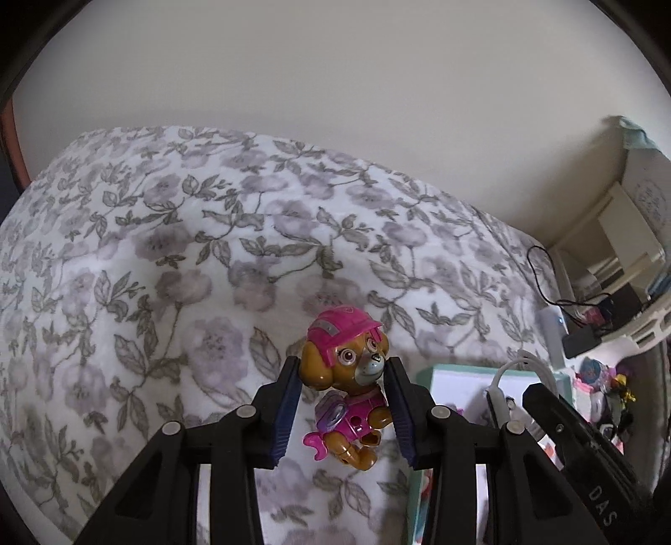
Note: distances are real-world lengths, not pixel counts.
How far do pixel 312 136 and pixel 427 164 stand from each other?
215 millimetres

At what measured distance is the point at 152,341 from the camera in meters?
0.198

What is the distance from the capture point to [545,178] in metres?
0.380

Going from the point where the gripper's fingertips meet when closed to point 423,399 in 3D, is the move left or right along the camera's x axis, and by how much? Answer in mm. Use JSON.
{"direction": "right", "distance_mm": 31}

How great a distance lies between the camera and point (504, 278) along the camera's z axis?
1.202 ft

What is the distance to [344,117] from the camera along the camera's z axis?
36.6cm

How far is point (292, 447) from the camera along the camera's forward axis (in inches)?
7.55

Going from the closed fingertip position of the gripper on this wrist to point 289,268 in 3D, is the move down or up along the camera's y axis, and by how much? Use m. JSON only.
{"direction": "up", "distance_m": 0.063}

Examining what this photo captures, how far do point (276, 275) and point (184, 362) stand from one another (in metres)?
0.130

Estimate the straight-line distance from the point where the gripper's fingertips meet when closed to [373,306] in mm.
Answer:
153

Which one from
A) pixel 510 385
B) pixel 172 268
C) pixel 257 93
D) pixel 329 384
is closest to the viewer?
pixel 329 384

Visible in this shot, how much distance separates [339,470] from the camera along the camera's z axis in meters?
0.191

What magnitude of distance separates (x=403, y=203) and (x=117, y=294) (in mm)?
411

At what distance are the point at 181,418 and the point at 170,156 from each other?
0.398 m

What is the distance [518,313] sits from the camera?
337 millimetres

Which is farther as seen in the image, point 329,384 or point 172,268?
point 172,268

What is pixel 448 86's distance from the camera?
0.293 metres

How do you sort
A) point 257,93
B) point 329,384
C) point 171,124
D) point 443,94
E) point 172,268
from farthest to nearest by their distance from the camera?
point 171,124 → point 257,93 → point 443,94 → point 172,268 → point 329,384

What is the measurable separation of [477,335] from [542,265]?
12.81 inches

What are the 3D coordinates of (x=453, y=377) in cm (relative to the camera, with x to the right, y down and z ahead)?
(12.6, 9.2, 25.7)

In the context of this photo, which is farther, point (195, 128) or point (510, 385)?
point (195, 128)

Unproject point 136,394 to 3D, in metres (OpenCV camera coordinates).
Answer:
(-0.188, 0.092, 0.170)

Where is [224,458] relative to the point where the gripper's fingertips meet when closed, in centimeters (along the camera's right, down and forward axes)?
(-3.1, 1.0, -7.6)

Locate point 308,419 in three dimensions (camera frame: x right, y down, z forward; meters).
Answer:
(-0.028, 0.110, 0.207)

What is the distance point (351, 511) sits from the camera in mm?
172

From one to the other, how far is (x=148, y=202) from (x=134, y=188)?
5.5 centimetres

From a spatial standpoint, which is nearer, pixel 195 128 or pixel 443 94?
pixel 443 94
